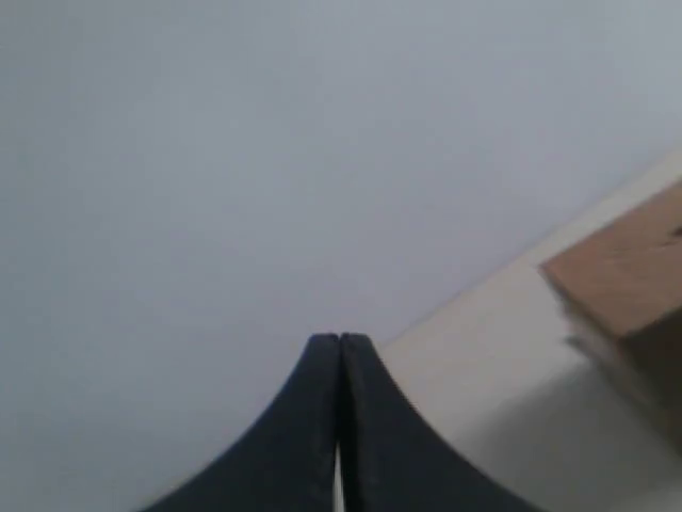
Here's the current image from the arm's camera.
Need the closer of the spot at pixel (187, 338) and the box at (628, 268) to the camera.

the box at (628, 268)

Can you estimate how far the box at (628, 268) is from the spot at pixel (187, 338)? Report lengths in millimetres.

roughly 516 millimetres

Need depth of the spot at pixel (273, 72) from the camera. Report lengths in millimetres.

roughly 604 millimetres

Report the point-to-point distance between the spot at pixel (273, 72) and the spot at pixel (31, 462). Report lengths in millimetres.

roughly 600 millimetres

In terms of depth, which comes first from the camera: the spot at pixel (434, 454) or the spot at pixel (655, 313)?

the spot at pixel (434, 454)

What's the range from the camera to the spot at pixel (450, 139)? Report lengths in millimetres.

roughly 646 millimetres

